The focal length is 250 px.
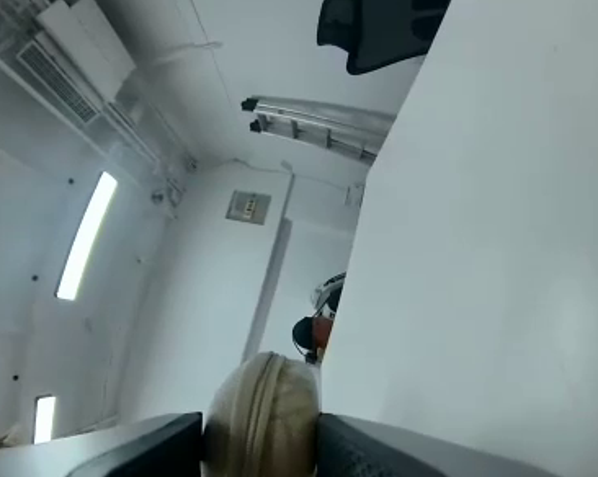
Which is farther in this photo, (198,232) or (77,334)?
(198,232)

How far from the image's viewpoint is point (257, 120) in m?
2.570

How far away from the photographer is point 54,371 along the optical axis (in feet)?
5.185

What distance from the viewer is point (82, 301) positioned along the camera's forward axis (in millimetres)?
2013

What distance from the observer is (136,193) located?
105.26 inches

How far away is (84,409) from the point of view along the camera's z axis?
183.3cm

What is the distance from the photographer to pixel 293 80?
6.906 feet

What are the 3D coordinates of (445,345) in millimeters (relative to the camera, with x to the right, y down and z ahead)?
(111, 73, 161)

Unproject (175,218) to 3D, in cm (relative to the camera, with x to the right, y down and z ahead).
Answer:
(-165.3, -32.9, 315.7)

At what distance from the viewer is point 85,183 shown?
2034mm

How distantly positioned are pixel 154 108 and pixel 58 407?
11.759 ft

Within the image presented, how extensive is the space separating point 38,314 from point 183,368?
5.605ft

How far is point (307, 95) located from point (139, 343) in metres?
3.352

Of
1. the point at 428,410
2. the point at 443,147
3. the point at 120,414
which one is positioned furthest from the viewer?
the point at 120,414

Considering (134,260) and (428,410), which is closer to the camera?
(428,410)

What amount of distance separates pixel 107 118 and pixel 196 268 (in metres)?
1.927

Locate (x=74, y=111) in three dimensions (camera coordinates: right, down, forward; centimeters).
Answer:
(-168.5, -112.0, 145.8)

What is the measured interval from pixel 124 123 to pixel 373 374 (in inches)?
116.19

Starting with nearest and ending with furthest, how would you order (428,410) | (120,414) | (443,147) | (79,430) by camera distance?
(428,410)
(443,147)
(79,430)
(120,414)

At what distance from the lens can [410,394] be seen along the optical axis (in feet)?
0.588

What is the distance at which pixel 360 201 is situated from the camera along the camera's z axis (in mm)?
3166

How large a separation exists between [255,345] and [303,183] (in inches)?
82.87

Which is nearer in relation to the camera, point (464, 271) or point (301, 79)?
point (464, 271)
